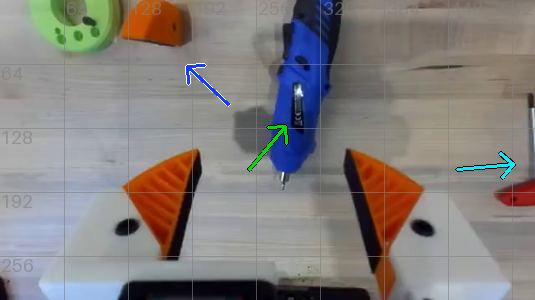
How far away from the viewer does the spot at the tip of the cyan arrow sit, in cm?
34.6
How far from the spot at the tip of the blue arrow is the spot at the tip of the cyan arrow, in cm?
38.3
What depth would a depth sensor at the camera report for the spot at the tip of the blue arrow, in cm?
33.6
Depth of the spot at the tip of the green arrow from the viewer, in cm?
30.5
